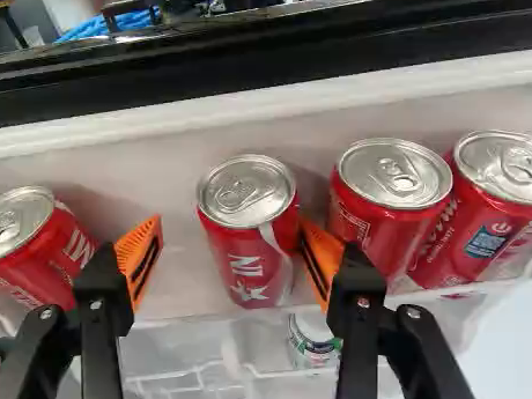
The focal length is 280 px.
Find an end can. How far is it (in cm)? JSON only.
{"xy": [496, 213], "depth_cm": 12.8}
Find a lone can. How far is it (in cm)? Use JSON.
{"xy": [32, 253], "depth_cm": 15.1}
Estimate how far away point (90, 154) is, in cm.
16.7
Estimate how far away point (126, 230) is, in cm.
21.8
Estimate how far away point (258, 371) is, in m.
0.30
